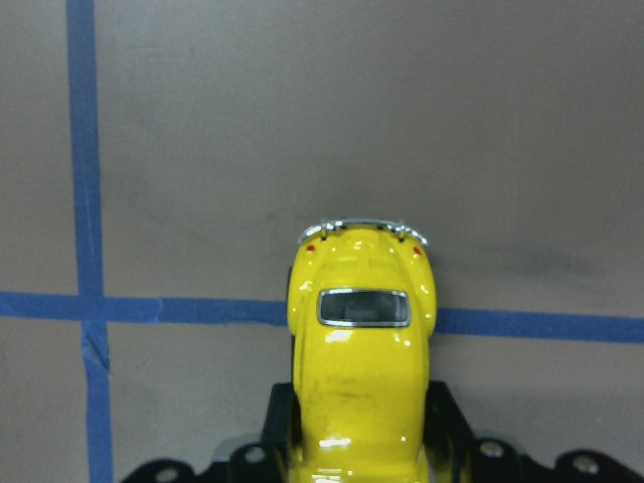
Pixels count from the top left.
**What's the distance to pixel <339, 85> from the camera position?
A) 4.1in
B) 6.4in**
B)

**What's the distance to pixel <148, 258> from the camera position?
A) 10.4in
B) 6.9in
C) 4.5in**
B)

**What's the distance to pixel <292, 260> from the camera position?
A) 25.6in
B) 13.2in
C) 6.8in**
C)

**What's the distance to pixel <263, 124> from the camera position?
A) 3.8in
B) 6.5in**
B)

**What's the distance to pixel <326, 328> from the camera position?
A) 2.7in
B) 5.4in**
B)

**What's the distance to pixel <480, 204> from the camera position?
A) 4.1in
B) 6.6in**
B)

